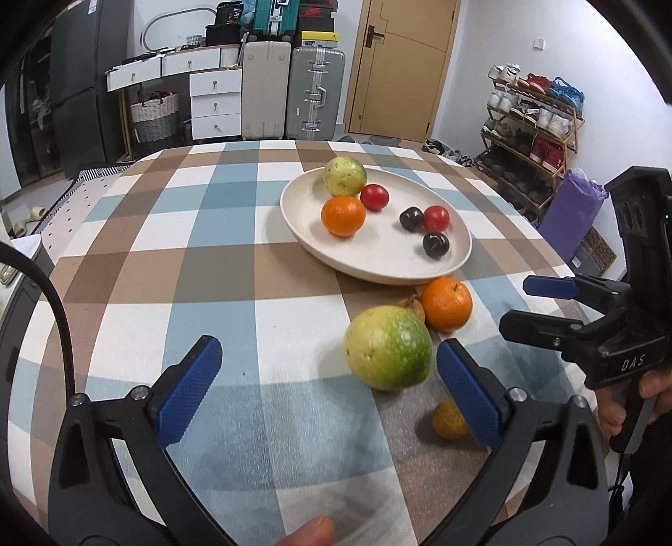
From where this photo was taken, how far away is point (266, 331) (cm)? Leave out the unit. 16.5
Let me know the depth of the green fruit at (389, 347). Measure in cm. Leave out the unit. 11.8
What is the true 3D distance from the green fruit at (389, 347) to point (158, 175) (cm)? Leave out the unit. 38.6
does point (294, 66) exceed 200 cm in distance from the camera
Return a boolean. False
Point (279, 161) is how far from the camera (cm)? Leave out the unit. 37.0
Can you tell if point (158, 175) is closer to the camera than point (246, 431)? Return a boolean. False
